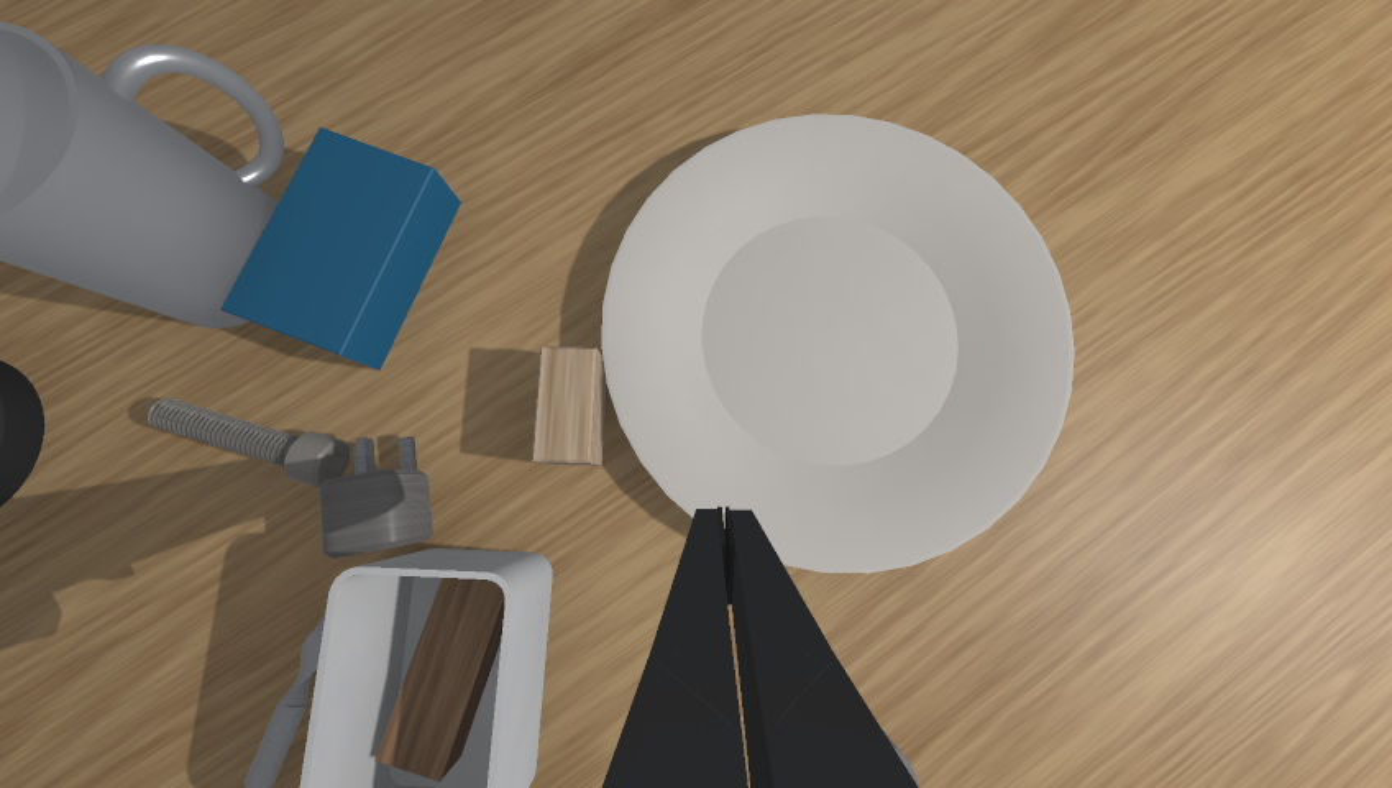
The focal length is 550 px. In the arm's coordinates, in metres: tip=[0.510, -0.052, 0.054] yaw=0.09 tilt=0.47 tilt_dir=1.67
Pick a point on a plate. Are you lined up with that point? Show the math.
Plate: at (839, 340)
Spot straight below the gripper: (706, 513)
Gap right in the image ≈ 0.071 m
Gap up in the image ≈ 0.091 m
Image right, in the arm's axes = (cos(yaw), sin(yaw)) = (cos(0.09), sin(0.09)) = (0.996, 0.090)
Image up, in the arm's axes = (-sin(yaw), cos(yaw)) = (-0.090, 0.996)
Move = gap right * image right + gap up * image up = 0.071 * (0.996, 0.090) + 0.091 * (-0.090, 0.996) = (0.063, 0.097) m
New position = tip + move = (0.510, -0.052) + (0.063, 0.097) = (0.573, 0.045) m
Distance to move = sqrt(0.063^2 + 0.097^2) = 0.116 m
Lined up (within 0.02 m)? 0.116 >= 0.02, so no
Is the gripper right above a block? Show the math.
Block: at (570, 407)
Spot straight below the gripper: (706, 513)
Gap right in the image ≈ -0.064 m
Gap up in the image ≈ 0.048 m
Image right, in the arm's axes = (cos(yaw), sin(yaw)) = (cos(0.09), sin(0.09)) = (0.996, 0.090)
Image up, in the arm's axes = (-sin(yaw), cos(yaw)) = (-0.090, 0.996)
Move = gap right * image right + gap up * image up = -0.064 * (0.996, 0.090) + 0.048 * (-0.090, 0.996) = (-0.068, 0.042) m
New position = tip + move = (0.510, -0.052) + (-0.068, 0.042) = (0.442, -0.010) m
Distance to move = sqrt((-0.068)^2 + 0.042^2) = 0.080 m
Lined up (within 0.02 m)? 0.080 >= 0.02, so no
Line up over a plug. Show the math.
Plug: at (375, 504)
Spot straight below the gripper: (706, 513)
Gap right in the image ≈ -0.145 m
Gap up in the image ≈ 0.003 m
Image right, in the arm's axes = (cos(yaw), sin(yaw)) = (cos(0.09), sin(0.09)) = (0.996, 0.090)
Image up, in the arm's axes = (-sin(yaw), cos(yaw)) = (-0.090, 0.996)
Move = gap right * image right + gap up * image up = -0.145 * (0.996, 0.090) + 0.003 * (-0.090, 0.996) = (-0.145, -0.010) m
New position = tip + move = (0.510, -0.052) + (-0.145, -0.010) = (0.365, -0.062) m
Distance to move = sqrt((-0.145)^2 + (-0.010)^2) = 0.145 m
Lined up to begin with (within 0.02 m)? 0.145 >= 0.02, so no
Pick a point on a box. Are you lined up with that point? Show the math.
Box: at (345, 248)
Spot straight below the gripper: (706, 513)
Gap right in the image ≈ -0.177 m
Gap up in the image ≈ 0.123 m
Image right, in the arm's axes = (cos(yaw), sin(yaw)) = (cos(0.09), sin(0.09)) = (0.996, 0.090)
Image up, in the arm's axes = (-sin(yaw), cos(yaw)) = (-0.090, 0.996)
Move = gap right * image right + gap up * image up = -0.177 * (0.996, 0.090) + 0.123 * (-0.090, 0.996) = (-0.187, 0.107) m
New position = tip + move = (0.510, -0.052) + (-0.187, 0.107) = (0.323, 0.055) m
Distance to move = sqrt((-0.187)^2 + 0.107^2) = 0.215 m
Lined up (within 0.02 m)? 0.215 >= 0.02, so no
